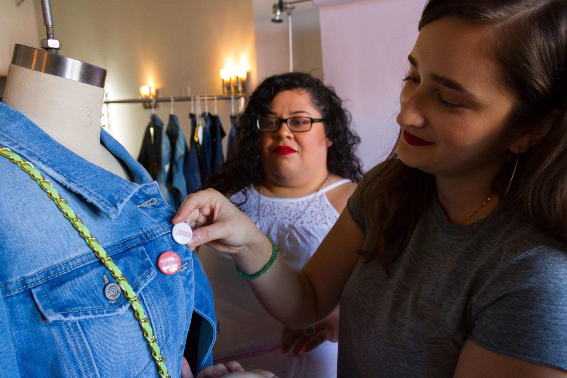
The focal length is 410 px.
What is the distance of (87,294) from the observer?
1.88ft

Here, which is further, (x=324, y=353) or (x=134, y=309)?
(x=324, y=353)

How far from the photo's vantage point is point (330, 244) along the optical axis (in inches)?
44.7

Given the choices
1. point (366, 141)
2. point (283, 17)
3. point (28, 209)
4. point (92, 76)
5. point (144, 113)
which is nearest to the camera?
point (28, 209)

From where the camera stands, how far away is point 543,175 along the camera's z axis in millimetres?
738

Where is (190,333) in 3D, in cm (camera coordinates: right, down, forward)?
(-20, 31, 88)

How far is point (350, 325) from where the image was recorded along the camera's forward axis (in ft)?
3.32

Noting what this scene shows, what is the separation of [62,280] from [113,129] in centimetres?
401

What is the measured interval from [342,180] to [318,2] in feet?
3.80

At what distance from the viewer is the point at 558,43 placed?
2.35 feet

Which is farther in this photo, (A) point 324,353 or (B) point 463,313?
(A) point 324,353

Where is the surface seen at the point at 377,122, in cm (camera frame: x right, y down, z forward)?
(56, -39, 244)

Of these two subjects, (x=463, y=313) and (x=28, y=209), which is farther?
(x=463, y=313)

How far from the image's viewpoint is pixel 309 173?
1.78 metres

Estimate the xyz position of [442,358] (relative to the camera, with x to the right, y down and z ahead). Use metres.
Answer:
(0.32, 0.34, 0.82)

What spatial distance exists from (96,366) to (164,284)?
151mm

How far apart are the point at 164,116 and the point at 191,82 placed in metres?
0.46

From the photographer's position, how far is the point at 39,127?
61 cm

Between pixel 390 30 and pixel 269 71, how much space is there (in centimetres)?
103

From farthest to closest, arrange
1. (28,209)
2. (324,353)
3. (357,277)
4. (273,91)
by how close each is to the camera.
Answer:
(273,91) > (324,353) > (357,277) > (28,209)

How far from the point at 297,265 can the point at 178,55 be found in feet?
9.83

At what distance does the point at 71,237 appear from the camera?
0.56 meters

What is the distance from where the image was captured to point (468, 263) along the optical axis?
0.80 m
